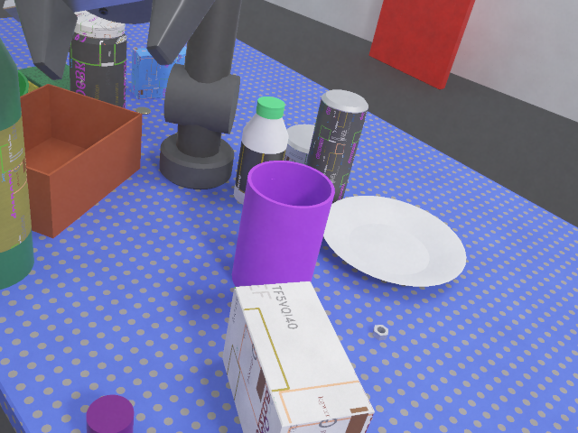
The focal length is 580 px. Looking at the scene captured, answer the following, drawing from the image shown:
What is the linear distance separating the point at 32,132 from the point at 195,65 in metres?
0.217

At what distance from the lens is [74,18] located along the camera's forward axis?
32.0 centimetres

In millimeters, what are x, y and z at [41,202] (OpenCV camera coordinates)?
(-234, -13, 542)

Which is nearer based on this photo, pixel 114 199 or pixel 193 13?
pixel 193 13

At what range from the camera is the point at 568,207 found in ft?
8.672

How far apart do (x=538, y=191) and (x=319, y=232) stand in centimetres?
249.0

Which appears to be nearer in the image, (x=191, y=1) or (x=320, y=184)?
(x=191, y=1)

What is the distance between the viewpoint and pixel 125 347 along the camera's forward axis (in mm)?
469

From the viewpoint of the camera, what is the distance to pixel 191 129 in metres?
0.653

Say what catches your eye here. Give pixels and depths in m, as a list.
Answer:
- box (290, 364): 0.381 m
- can (337, 136): 0.635 m
- mug (280, 227): 0.490 m
- nut (382, 333): 0.528 m

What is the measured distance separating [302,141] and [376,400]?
0.380 meters

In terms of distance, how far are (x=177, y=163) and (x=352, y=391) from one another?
375mm

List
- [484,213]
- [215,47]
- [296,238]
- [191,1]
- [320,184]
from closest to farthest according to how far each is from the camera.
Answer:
[191,1] → [296,238] → [320,184] → [215,47] → [484,213]

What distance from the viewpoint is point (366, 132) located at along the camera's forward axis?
0.898 meters

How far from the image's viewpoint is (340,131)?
0.631 metres

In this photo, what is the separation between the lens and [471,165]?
9.277 feet

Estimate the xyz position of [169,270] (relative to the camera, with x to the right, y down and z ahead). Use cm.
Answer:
(-11.5, 5.2, 55.6)

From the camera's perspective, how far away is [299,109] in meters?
0.923
